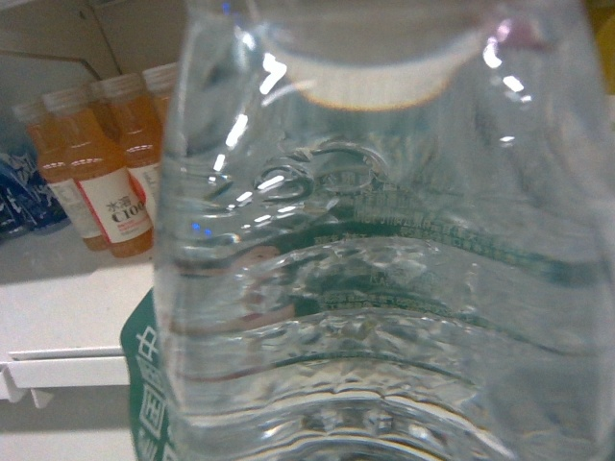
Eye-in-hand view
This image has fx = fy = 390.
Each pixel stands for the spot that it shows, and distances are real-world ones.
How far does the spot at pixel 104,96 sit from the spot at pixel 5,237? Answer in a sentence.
The distance of the spot at pixel 5,237 from the spot at pixel 104,96 is about 39.4 cm.
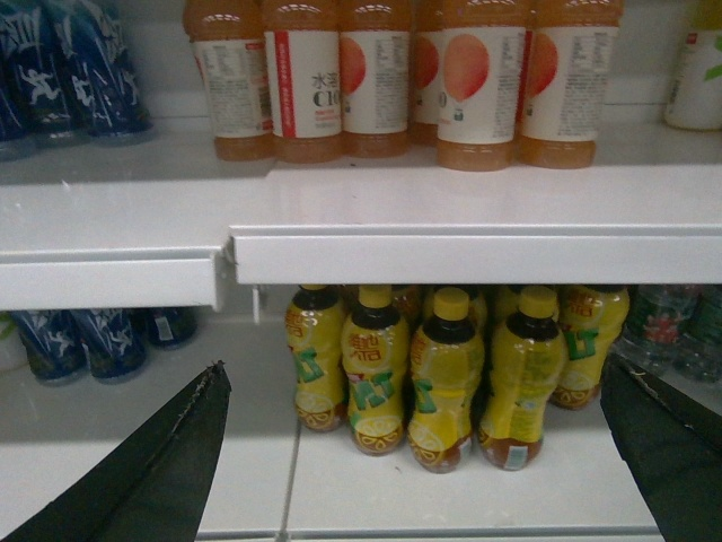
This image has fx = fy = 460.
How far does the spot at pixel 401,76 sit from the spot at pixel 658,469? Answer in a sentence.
The distance of the spot at pixel 658,469 from the spot at pixel 401,76 is about 37.3 cm.
